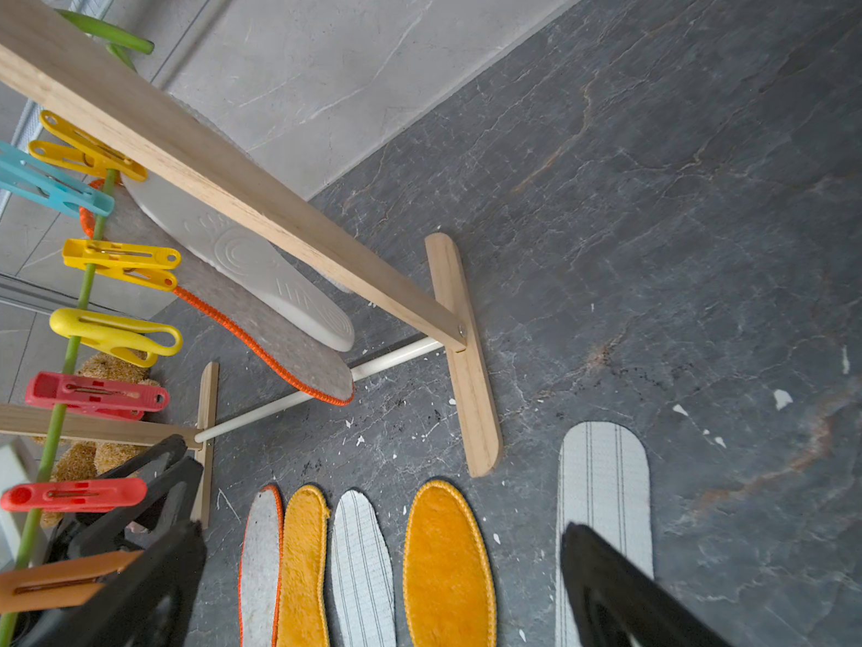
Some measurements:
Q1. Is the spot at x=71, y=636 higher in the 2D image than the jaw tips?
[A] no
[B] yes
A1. [A]

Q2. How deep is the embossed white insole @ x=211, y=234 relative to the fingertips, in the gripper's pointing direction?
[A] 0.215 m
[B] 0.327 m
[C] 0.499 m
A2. [A]

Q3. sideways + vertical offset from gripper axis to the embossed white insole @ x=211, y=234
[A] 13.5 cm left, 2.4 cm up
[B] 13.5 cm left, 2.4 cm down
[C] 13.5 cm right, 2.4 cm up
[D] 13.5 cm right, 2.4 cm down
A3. [A]

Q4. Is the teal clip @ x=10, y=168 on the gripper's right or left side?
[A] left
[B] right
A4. [A]

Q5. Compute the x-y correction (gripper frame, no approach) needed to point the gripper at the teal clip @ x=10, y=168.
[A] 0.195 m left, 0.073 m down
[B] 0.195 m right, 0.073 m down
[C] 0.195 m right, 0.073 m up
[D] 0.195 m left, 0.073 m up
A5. [D]

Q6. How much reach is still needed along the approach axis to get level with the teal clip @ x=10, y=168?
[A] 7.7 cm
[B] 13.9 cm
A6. [B]

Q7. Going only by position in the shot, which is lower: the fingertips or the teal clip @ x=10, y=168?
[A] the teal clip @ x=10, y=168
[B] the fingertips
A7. [B]

